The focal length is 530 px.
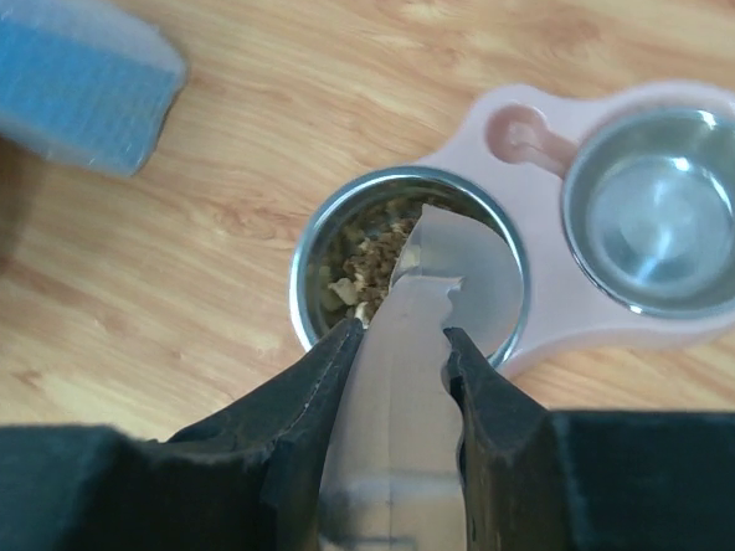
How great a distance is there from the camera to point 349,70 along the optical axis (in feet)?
1.21

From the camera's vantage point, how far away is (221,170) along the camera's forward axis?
38.2cm

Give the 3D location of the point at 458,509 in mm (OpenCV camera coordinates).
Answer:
(15, 38, 85)

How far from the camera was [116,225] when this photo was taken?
1.301ft

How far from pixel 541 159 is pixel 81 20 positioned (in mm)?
276

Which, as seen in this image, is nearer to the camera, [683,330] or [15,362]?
[683,330]

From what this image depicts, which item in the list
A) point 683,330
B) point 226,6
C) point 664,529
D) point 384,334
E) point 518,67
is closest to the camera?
point 664,529

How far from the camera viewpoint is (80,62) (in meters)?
0.32

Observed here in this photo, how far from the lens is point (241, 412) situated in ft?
0.29

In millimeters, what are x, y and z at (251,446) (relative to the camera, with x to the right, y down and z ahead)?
(-15, 23, 73)

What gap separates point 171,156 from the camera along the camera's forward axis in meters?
0.39

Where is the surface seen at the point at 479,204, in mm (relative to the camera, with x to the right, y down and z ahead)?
(63, -39, 289)

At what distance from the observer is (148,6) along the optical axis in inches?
16.00

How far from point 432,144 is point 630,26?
15.0 cm

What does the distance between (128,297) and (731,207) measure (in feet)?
1.29

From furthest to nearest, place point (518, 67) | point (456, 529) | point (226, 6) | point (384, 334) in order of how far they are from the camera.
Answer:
point (226, 6) > point (518, 67) > point (384, 334) > point (456, 529)

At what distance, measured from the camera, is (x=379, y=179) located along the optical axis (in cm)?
30.2

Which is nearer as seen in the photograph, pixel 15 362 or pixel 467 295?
pixel 467 295

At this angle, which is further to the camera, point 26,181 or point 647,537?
point 26,181

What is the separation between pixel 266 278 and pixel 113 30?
0.18 meters

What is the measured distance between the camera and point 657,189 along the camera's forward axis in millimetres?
302

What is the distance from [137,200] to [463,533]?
0.37 metres

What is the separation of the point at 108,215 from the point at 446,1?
0.28 m
